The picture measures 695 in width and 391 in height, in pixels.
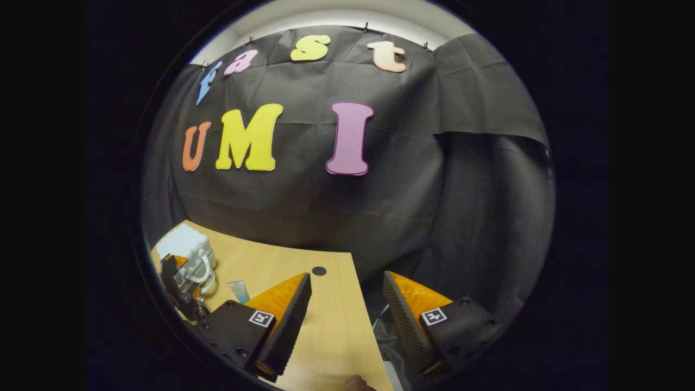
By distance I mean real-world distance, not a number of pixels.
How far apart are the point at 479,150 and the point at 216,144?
116.6 cm

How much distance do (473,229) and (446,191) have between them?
0.780ft

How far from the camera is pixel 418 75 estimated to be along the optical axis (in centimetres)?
58.7

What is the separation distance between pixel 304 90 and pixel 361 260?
2.968ft

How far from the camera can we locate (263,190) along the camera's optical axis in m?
0.639

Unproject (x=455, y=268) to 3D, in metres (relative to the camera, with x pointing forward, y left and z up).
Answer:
(0.556, -0.442, -0.336)

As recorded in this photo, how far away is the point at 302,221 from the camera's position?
68.9cm

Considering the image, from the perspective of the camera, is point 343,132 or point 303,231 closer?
point 343,132

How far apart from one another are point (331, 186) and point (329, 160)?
0.115 metres

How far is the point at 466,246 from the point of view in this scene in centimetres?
53.7

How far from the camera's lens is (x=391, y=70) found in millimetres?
572

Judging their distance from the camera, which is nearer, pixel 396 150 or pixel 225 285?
pixel 225 285

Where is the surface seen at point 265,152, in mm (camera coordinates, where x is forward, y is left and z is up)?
(606, 342, 208)

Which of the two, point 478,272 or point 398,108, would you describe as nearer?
point 478,272

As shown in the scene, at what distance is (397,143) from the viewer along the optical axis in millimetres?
658

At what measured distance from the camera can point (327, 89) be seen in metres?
0.574

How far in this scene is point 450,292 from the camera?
1.742 feet
